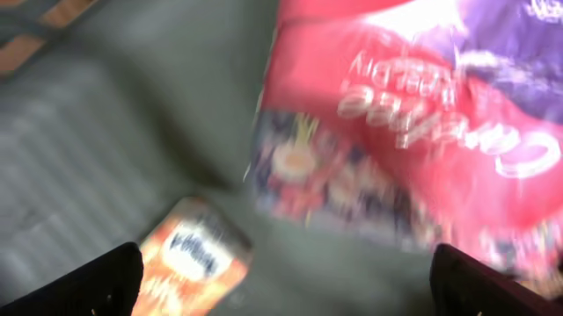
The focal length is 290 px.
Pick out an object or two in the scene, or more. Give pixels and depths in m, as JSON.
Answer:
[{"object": "red-and-purple packet", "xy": [422, 104], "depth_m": 0.092}, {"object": "smaller orange packet", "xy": [190, 262], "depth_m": 0.150}]

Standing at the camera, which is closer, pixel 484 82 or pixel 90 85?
pixel 484 82

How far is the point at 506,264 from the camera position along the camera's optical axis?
0.343ft

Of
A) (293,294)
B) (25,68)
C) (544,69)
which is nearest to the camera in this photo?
(544,69)

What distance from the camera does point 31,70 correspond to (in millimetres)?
143

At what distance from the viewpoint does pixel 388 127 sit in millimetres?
95

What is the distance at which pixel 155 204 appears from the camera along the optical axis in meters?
0.171

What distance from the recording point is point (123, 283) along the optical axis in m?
0.085

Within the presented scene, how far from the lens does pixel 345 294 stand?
0.180 meters

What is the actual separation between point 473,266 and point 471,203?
0.032 metres

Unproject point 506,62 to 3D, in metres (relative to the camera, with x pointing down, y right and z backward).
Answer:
(-0.030, 0.069, -0.088)

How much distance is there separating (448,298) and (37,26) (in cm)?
18.6

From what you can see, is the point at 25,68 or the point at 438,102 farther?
the point at 25,68

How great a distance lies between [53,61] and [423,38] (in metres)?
0.172

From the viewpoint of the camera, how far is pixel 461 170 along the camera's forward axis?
3.81 inches

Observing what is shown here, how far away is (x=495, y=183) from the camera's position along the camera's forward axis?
9.7cm

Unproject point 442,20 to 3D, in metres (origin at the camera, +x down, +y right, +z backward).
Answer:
(-0.043, 0.049, -0.087)

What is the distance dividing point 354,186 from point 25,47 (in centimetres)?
15.6
